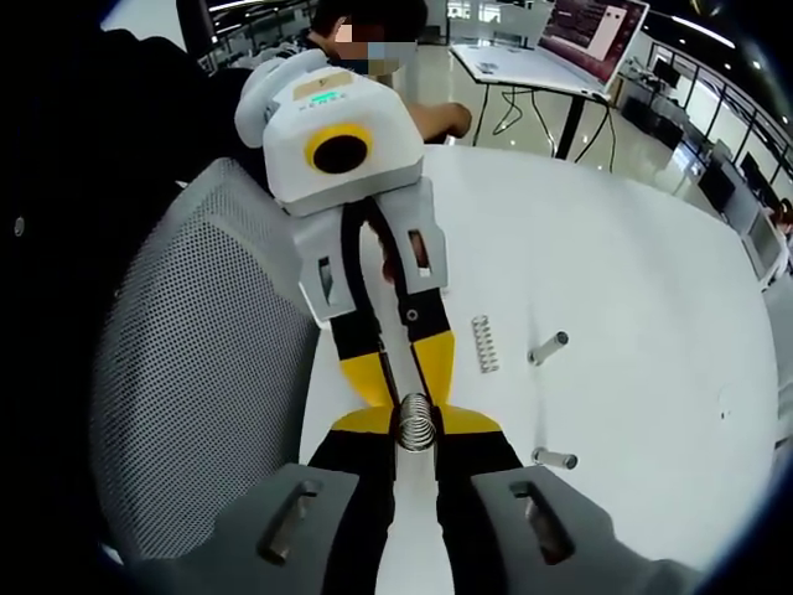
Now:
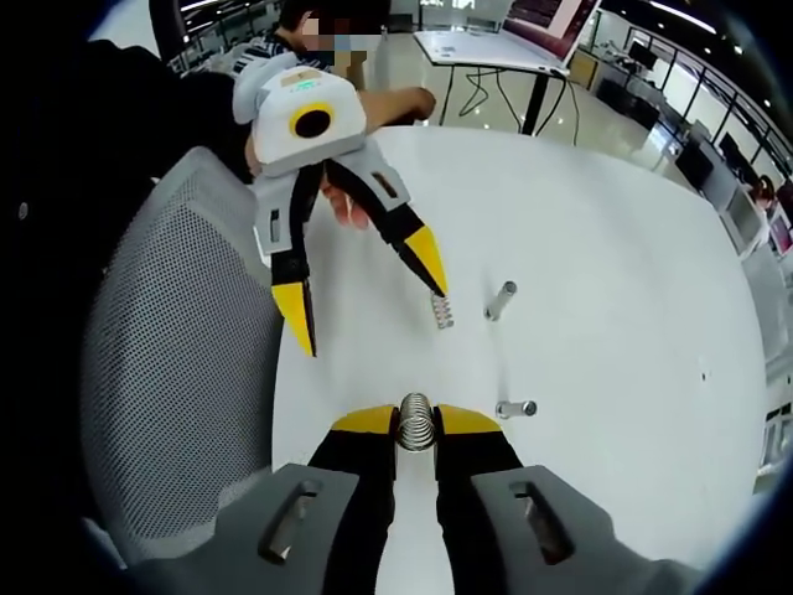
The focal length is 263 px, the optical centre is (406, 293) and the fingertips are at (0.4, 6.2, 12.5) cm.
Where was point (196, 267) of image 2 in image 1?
[220, 287]
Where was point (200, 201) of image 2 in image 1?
[225, 218]
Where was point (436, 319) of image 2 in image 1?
[480, 362]
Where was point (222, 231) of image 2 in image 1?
[249, 249]
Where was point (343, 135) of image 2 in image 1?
[384, 169]
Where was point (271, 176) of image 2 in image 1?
[300, 216]
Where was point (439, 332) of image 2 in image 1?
[482, 375]
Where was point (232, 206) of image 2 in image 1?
[261, 223]
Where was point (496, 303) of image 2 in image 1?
[542, 348]
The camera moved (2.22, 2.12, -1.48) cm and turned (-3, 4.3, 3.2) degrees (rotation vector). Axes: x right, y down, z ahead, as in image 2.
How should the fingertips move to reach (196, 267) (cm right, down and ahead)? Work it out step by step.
Match in image 1: (220, 287)
Lens distortion: too large to triangulate
Estimated depth: about 18.2 cm
Right of the camera: about -19.2 cm
Down from the camera: about -2.4 cm
Offset = (right, down, depth) - fingertips = (-19.2, -2.4, 18.2) - (0.4, 6.2, 12.5) = (-19.6, -8.6, 5.7) cm
Would closing now pinch that exact spot? no
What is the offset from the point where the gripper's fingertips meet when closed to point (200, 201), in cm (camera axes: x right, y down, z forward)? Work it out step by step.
Match in image 1: (225, 218)
Lens distortion: too large to triangulate
Estimated depth: about 17.7 cm
Right of the camera: about -19.2 cm
Down from the camera: about -8.6 cm
Offset = (right, down, depth) - fingertips = (-19.2, -8.6, 17.7) - (0.4, 6.2, 12.5) = (-19.6, -14.8, 5.2) cm
Would closing now pinch that exact spot? no
